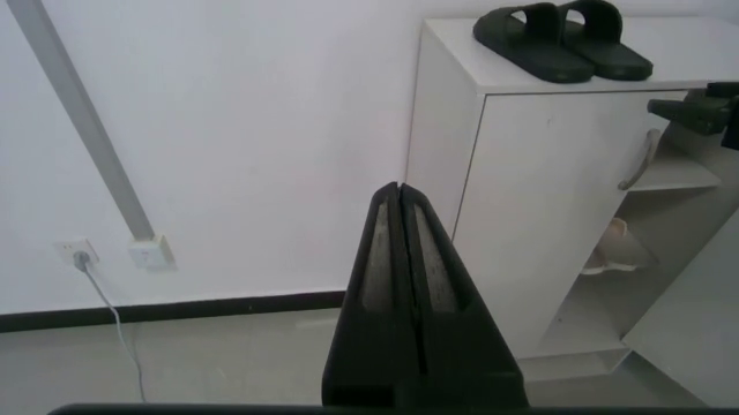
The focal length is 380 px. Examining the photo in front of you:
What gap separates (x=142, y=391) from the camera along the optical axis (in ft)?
2.983

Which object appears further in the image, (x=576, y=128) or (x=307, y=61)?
(x=307, y=61)

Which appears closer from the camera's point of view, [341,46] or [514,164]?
[514,164]

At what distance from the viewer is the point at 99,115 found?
0.671m

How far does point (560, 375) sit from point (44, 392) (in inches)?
51.02

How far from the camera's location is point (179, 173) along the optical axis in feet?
2.482

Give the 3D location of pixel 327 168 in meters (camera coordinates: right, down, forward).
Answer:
(-0.079, -0.092, 0.791)

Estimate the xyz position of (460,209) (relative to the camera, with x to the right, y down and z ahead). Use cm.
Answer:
(12.9, -0.5, 50.9)

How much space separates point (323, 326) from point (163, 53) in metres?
0.744

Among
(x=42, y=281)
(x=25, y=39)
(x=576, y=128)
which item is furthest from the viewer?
(x=42, y=281)

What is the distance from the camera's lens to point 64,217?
0.787m

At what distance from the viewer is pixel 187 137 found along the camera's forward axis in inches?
28.05

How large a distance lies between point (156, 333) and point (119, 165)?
502mm

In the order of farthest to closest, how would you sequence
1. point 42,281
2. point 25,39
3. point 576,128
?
1. point 42,281
2. point 25,39
3. point 576,128

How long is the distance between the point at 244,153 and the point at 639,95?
0.644 metres

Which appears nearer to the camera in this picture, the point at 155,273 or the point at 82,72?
the point at 82,72

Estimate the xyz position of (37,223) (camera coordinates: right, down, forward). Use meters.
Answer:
(-0.690, 0.022, 0.788)

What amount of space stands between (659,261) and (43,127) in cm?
123.2

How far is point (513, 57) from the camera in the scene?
0.447 meters

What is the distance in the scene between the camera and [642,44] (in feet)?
1.726

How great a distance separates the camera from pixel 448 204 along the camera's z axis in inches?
21.25

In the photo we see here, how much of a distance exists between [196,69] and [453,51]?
43.3 centimetres

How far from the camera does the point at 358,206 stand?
859 mm
